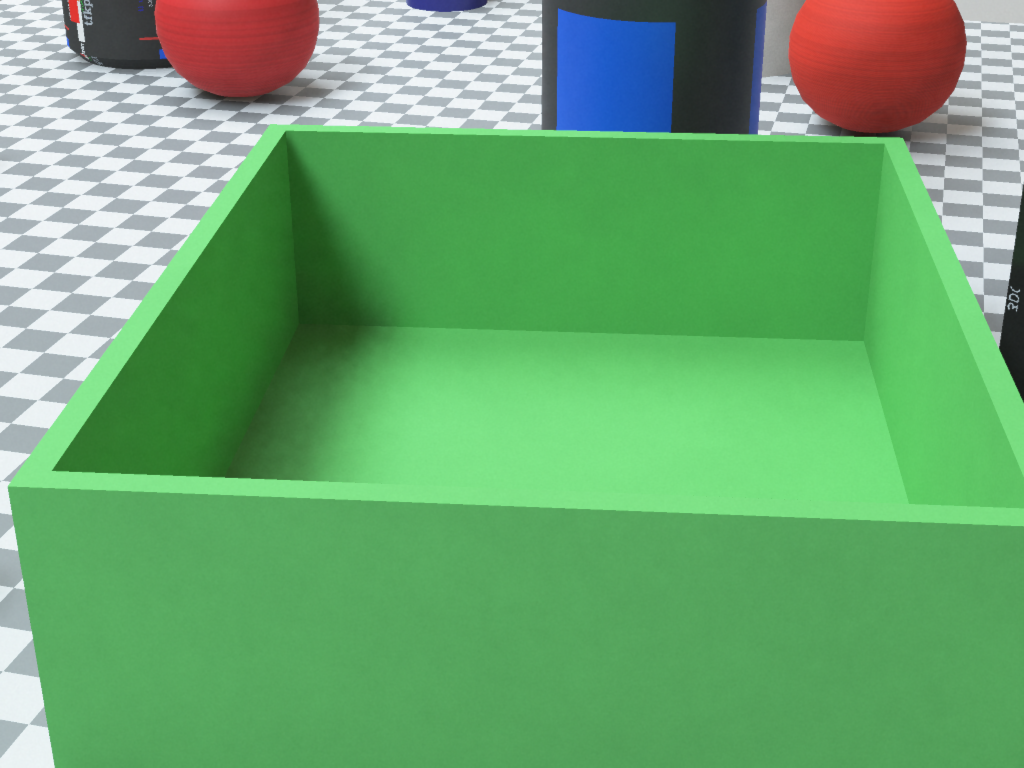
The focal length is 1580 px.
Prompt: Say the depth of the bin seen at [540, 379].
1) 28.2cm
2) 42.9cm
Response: 2

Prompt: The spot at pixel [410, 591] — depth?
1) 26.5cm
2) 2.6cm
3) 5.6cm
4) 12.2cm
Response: 1

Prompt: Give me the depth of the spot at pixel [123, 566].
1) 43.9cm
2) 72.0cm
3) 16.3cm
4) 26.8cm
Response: 4

